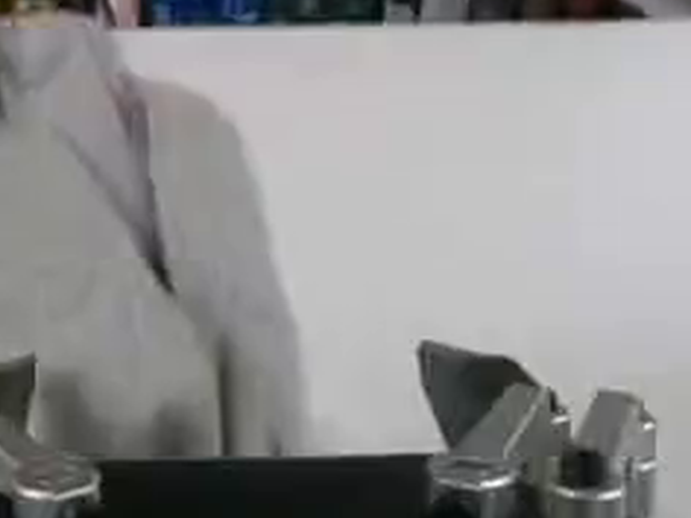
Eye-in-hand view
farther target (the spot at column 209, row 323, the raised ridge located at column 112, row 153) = the raised ridge located at column 112, row 153
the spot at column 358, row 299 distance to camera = 30.3 centimeters
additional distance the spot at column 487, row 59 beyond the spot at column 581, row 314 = 15.3 centimeters
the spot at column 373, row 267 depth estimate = 31.7 centimeters
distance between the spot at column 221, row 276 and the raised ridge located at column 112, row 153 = 8.1 centimeters
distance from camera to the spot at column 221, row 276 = 30.0 centimeters
